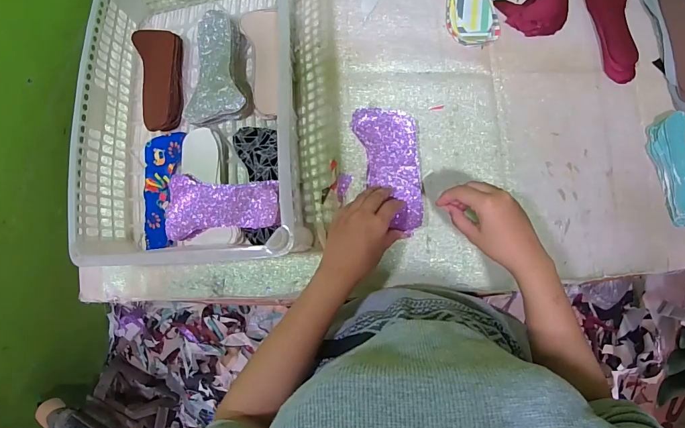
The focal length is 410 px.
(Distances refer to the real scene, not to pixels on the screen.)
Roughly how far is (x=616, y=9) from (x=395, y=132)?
442 millimetres

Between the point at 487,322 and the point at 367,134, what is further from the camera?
the point at 367,134

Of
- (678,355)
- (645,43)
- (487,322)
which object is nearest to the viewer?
(487,322)

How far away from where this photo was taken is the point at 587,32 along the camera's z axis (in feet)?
1.80

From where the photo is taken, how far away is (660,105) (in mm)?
531

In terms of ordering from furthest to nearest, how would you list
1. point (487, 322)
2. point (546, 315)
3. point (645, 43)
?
1. point (645, 43)
2. point (487, 322)
3. point (546, 315)

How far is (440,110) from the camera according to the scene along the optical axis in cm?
56.7

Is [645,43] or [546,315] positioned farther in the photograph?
[645,43]

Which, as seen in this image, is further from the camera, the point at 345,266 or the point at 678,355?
the point at 678,355

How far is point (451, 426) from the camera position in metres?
0.22

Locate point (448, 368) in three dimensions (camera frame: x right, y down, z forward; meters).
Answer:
(0.070, 0.107, 0.263)

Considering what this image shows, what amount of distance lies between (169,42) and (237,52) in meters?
0.11

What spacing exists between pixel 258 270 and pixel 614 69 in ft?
2.06

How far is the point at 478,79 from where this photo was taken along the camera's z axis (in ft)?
1.86

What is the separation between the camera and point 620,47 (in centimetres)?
51.2

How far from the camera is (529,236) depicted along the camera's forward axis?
0.40 m

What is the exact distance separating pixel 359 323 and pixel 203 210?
0.26 metres

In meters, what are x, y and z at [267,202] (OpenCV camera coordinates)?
(-0.099, -0.014, 0.541)

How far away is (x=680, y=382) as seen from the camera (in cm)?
88.1

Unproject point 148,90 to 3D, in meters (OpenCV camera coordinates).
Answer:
(-0.298, -0.177, 0.555)

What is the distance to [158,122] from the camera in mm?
551

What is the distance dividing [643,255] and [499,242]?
32.8 centimetres

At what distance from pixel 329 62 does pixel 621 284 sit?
108.5cm
